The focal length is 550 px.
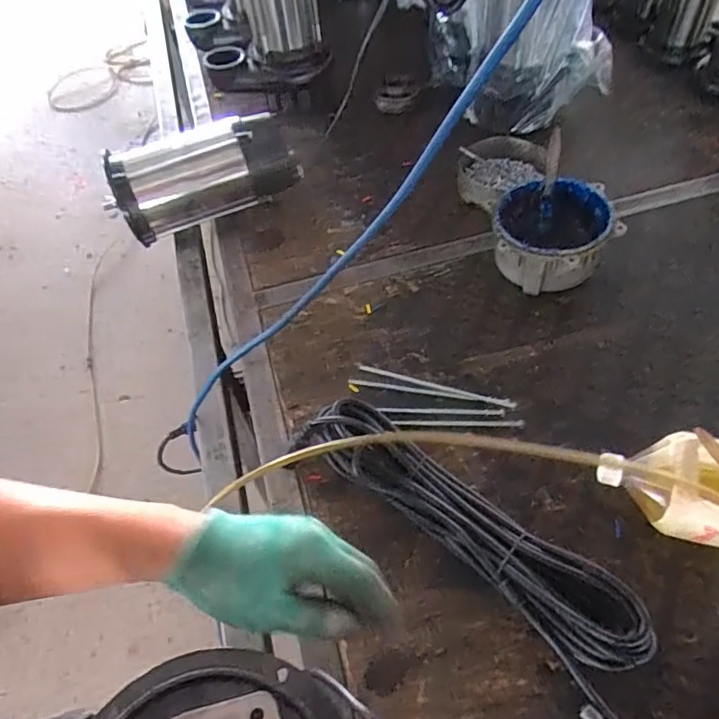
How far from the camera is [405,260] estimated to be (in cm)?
79.0

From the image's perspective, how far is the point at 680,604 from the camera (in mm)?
508

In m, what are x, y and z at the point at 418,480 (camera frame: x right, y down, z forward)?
(0.059, 0.121, 0.551)

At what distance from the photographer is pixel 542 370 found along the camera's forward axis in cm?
67.1

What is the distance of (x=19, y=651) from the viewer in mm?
1325

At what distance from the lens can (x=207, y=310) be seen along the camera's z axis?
30.62 inches

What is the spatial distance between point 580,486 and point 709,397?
0.653 feet

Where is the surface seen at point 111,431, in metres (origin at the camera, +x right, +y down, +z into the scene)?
(-0.797, 0.231, 1.763)

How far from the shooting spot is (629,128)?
935 millimetres

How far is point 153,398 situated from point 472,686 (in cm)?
144.8

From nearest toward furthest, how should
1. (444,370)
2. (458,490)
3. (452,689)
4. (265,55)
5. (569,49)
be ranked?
(452,689), (458,490), (444,370), (569,49), (265,55)

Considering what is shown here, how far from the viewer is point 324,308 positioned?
747mm

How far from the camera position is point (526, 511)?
0.579 metres

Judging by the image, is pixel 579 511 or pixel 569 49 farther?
pixel 569 49

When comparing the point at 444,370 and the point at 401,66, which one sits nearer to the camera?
the point at 444,370

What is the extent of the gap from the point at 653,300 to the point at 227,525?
606 millimetres

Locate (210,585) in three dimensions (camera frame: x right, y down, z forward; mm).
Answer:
(-95, 144, 349)

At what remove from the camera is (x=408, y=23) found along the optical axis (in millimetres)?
985

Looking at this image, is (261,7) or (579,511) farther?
(261,7)

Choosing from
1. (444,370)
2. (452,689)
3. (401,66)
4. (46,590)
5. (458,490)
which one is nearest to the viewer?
(46,590)

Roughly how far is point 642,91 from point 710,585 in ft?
2.777

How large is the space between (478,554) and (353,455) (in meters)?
0.151

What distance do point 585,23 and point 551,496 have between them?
73.4cm
